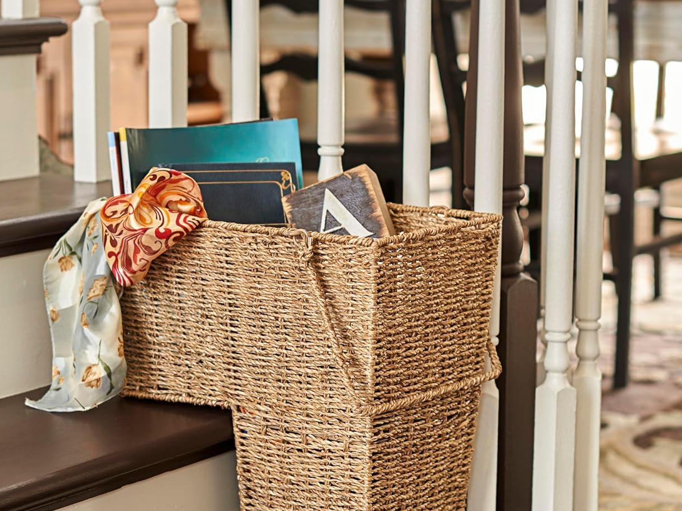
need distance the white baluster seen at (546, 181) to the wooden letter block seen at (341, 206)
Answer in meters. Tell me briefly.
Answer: About 0.3 m.
